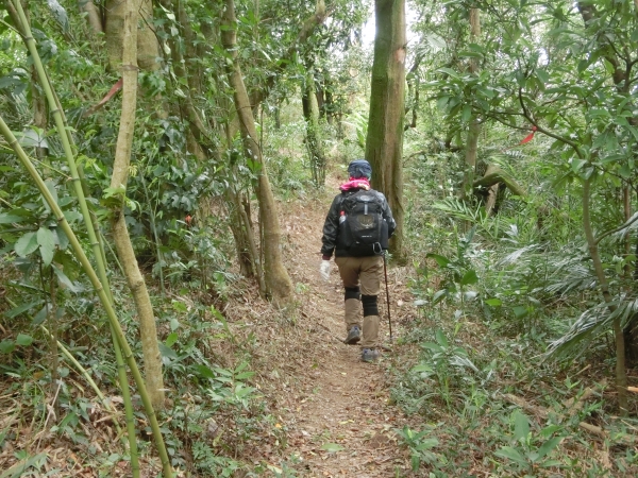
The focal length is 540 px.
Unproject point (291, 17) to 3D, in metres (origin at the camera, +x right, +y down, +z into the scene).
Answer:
(-0.58, -4.74, 11.59)

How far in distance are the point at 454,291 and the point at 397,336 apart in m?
1.35

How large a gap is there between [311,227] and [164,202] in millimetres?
7547

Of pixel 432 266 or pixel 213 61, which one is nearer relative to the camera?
pixel 213 61

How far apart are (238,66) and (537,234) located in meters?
4.16

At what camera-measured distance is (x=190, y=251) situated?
5113 mm

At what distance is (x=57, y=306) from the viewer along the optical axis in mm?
3117

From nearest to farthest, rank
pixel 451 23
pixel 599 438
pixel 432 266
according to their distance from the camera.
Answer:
pixel 599 438 < pixel 432 266 < pixel 451 23

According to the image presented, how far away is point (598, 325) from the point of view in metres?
3.80

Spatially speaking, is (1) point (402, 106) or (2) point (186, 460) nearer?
(2) point (186, 460)

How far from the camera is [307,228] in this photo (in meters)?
11.8

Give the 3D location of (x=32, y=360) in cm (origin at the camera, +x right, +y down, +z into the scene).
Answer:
(-173, 73, 327)

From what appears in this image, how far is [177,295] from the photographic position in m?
4.72

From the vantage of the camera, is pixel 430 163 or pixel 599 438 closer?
pixel 599 438

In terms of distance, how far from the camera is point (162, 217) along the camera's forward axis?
15.8 feet

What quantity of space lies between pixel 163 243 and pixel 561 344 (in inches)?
135

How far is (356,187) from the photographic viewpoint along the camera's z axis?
6113 mm

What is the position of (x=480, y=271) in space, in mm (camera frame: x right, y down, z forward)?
(1922, 387, 6465)

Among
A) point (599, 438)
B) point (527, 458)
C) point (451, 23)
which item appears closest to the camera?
point (527, 458)

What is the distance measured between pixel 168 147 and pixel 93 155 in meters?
0.85

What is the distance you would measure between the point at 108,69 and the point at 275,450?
11.4 ft

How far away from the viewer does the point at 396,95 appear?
347 inches

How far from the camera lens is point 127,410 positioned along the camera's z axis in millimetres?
2232
